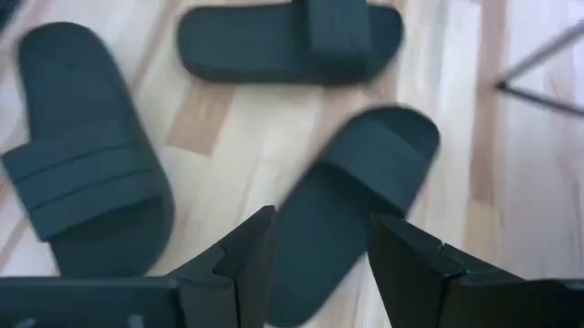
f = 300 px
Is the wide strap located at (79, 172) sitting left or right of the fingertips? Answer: left
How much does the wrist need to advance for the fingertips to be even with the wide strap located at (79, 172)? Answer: 3.9 inches
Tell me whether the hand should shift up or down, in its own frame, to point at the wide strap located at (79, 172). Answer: down
